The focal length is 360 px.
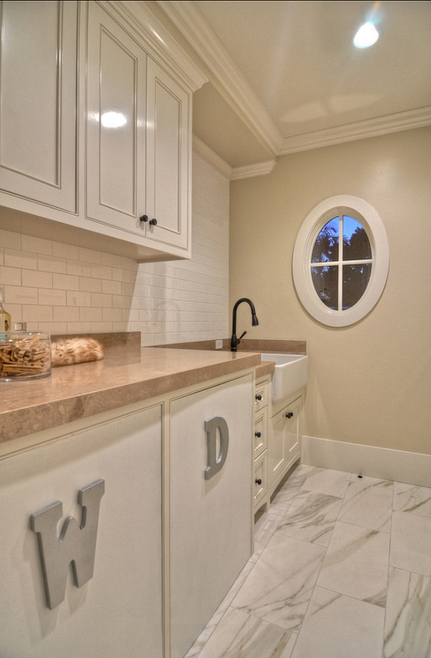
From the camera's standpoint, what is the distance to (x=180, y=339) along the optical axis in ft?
7.61

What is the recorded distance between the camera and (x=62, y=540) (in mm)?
687

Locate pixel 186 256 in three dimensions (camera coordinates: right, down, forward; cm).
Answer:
(-14, -35, 173)

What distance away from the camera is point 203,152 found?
251 centimetres

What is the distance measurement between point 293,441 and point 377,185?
184 centimetres

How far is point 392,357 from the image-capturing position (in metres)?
2.41

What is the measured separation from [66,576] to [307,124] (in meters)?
2.71

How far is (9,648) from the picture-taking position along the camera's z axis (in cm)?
60

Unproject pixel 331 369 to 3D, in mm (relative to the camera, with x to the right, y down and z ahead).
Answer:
(846, 297, 2596)

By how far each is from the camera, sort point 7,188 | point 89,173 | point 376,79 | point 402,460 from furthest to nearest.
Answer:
point 402,460
point 376,79
point 89,173
point 7,188

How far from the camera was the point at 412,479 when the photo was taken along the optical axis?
2352 millimetres

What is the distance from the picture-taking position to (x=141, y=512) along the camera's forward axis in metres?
0.91

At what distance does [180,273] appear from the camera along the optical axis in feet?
7.69

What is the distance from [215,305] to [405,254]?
1363 millimetres

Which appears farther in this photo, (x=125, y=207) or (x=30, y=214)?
(x=125, y=207)

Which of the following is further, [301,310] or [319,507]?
[301,310]

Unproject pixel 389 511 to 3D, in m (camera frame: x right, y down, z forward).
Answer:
(0.99, 1.03, 2.02)

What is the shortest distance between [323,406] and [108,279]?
1.78 m

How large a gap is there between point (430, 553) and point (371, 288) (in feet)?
5.06

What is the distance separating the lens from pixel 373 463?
2.46 m

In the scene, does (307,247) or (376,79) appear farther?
(307,247)

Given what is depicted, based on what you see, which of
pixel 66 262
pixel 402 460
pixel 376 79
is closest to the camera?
pixel 66 262

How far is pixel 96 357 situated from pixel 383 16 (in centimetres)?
125
